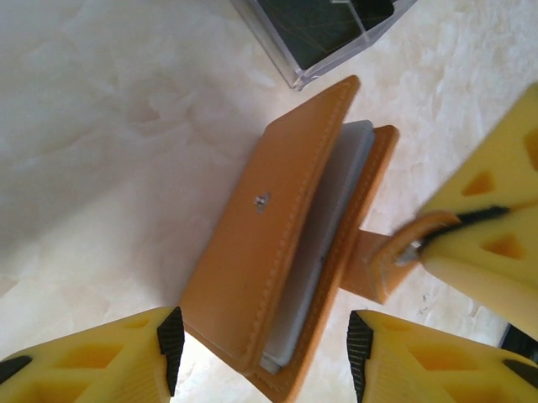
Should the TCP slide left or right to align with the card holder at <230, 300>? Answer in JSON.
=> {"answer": "left"}
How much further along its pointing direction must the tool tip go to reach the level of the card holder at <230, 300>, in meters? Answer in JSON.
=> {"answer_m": 0.016}
